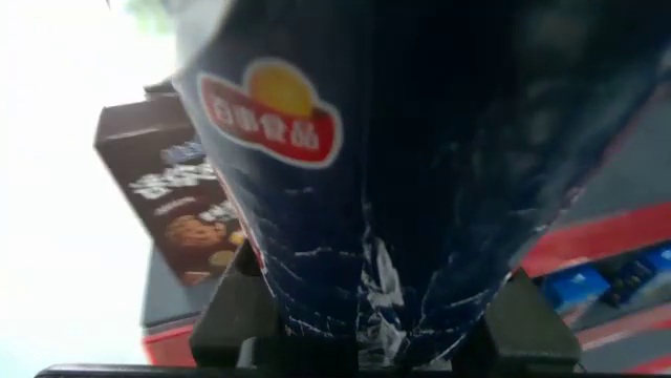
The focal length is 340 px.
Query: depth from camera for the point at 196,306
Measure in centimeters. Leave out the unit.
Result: 26.1
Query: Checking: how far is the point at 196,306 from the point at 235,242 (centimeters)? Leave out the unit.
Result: 6.1
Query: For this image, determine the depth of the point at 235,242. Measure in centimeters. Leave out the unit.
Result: 25.2
